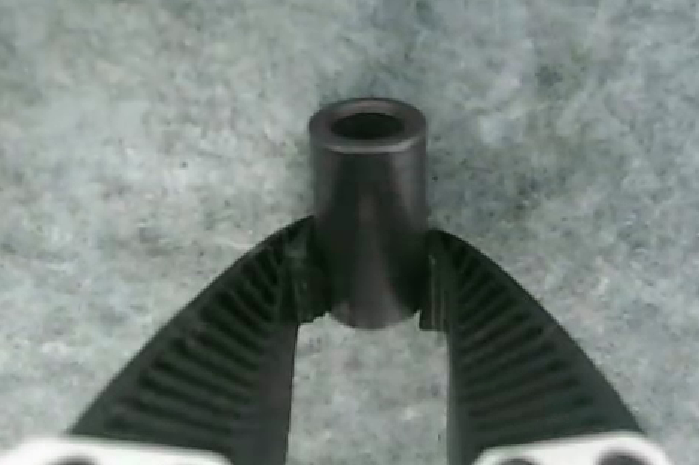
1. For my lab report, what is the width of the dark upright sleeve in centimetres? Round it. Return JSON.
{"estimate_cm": 2}
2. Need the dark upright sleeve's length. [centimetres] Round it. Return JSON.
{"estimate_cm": 4}
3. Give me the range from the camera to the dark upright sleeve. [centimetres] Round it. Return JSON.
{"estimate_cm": 10}
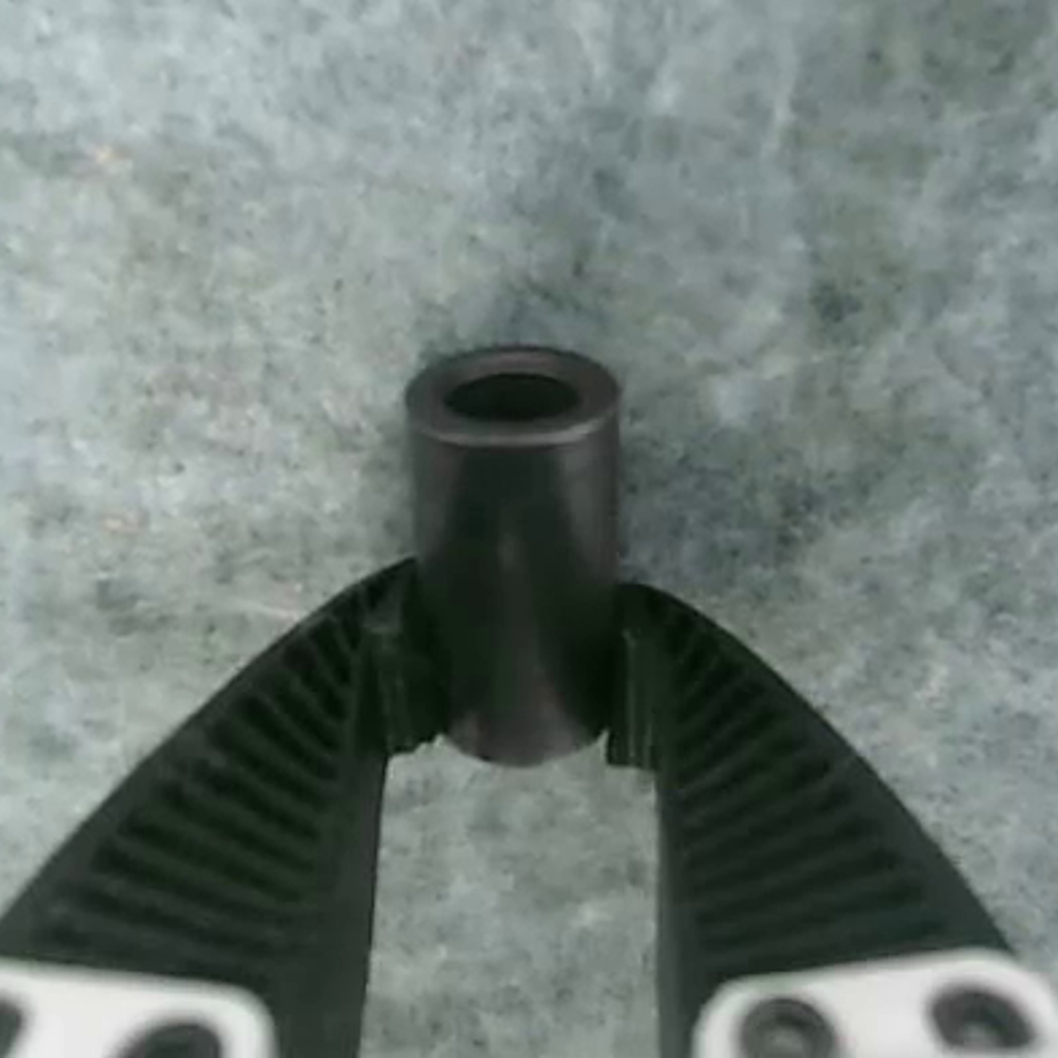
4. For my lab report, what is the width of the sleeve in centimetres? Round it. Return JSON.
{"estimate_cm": 2}
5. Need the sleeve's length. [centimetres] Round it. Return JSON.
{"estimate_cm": 4}
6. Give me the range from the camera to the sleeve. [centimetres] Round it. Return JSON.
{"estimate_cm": 10}
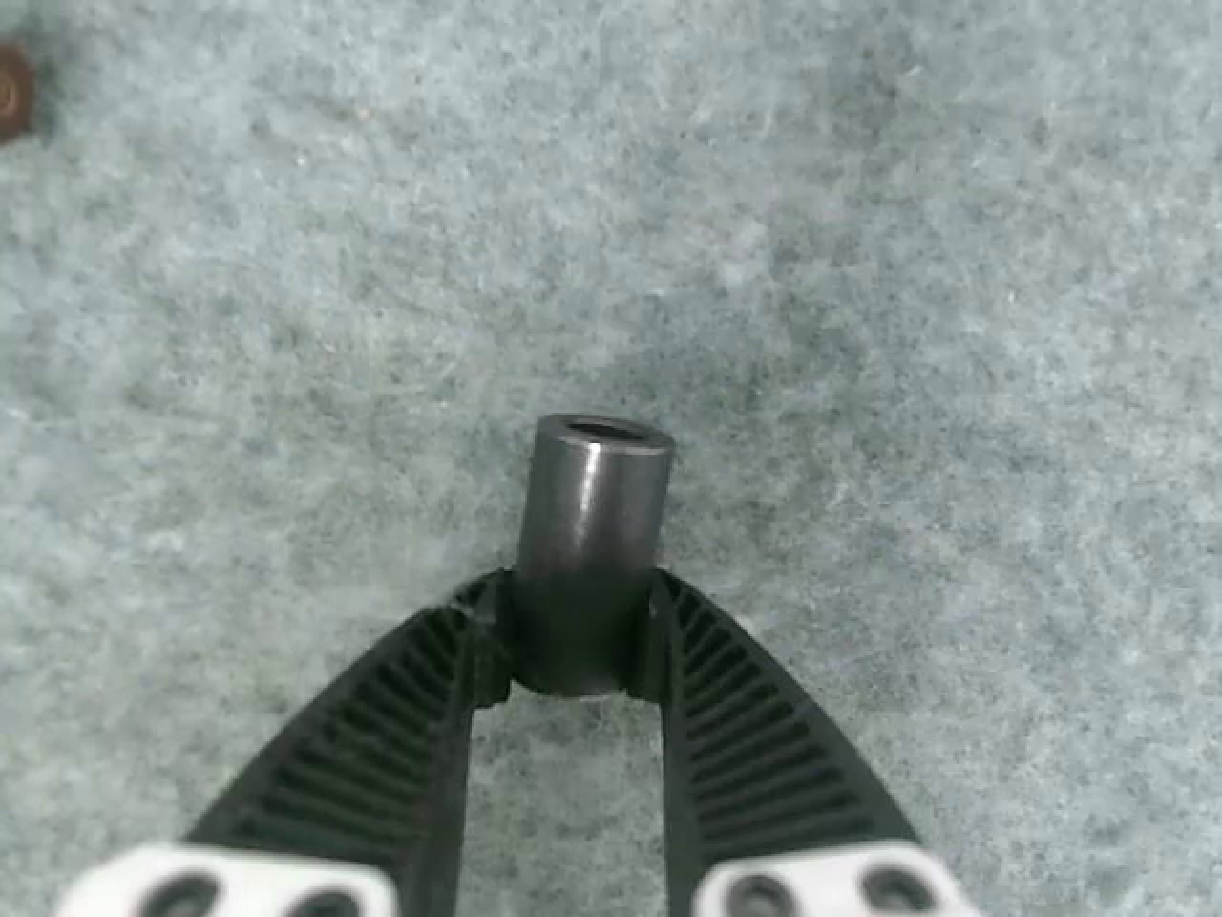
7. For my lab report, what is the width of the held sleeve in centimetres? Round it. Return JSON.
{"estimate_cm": 2}
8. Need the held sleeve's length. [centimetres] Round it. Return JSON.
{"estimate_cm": 4}
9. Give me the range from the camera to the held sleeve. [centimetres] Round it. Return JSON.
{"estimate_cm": 12}
